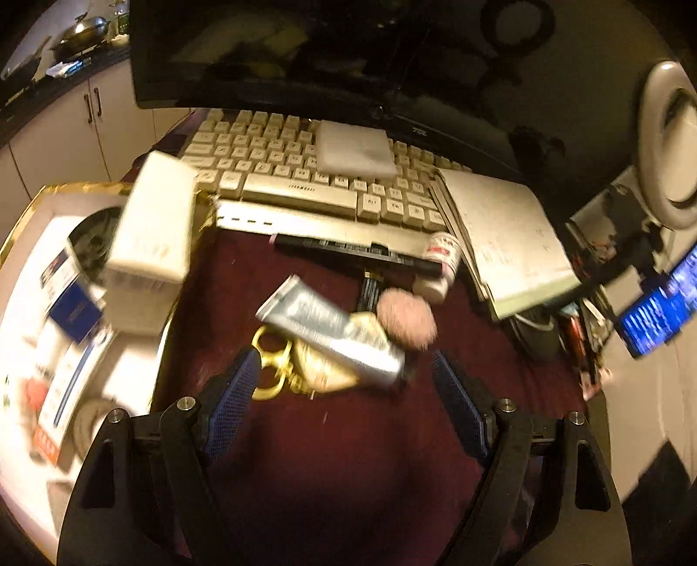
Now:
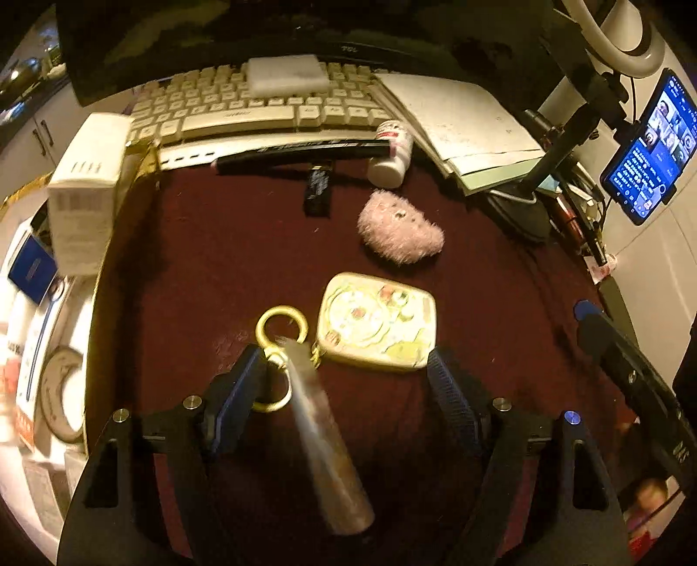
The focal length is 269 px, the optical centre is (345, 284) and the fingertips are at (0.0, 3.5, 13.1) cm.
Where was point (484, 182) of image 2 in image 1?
[512, 308]
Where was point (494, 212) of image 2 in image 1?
[512, 333]
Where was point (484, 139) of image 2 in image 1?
[521, 257]
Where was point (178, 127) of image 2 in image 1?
[240, 184]
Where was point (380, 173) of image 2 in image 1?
[424, 290]
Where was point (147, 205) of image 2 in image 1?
[202, 265]
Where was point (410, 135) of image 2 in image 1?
[459, 252]
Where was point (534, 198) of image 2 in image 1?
[551, 323]
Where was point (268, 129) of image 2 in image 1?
[329, 212]
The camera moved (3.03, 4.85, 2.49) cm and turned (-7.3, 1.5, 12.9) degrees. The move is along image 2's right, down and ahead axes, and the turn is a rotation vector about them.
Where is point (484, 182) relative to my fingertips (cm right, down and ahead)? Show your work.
Same point in image 1: (512, 308)
Lens distortion: too large to triangulate
Depth by eye ≈ 20.2 cm
Right of the camera ≈ 12.3 cm
Down from the camera ≈ -9.0 cm
From the fingertips = (right, down, depth) − fingertips = (12.3, -9.0, 20.2) − (0.0, 3.5, 13.1) = (12.3, -12.5, 7.1) cm
Would the fingertips close on that exact spot? no
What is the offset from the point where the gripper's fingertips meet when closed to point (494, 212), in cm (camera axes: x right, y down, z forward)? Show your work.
Same point in image 1: (512, 333)
Lens distortion: too large to triangulate
Depth by eye ≈ 21.9 cm
Right of the camera ≈ 14.0 cm
Down from the camera ≈ -6.8 cm
From the fingertips = (right, down, depth) − fingertips = (14.0, -6.8, 21.9) − (0.0, 3.5, 13.1) = (14.0, -10.3, 8.8) cm
Would the fingertips close on that exact spot? no
